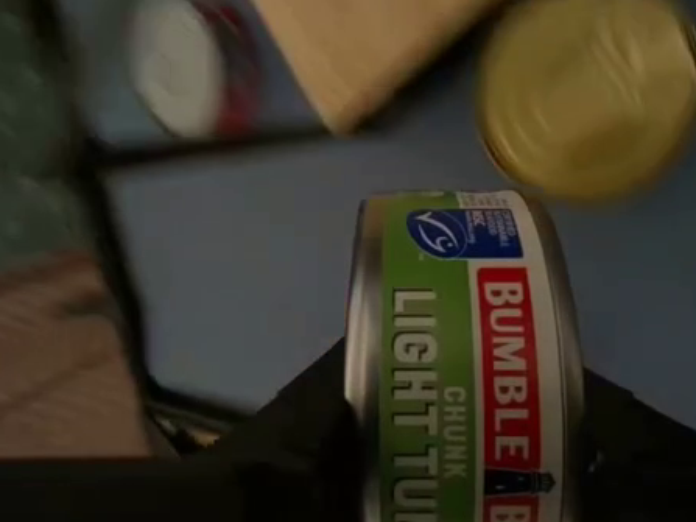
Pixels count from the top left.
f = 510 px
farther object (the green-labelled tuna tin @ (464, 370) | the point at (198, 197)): the point at (198, 197)
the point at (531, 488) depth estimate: 0.069 metres
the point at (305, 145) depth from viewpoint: 0.326 metres
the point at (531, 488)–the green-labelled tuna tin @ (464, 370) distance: 0.019 metres
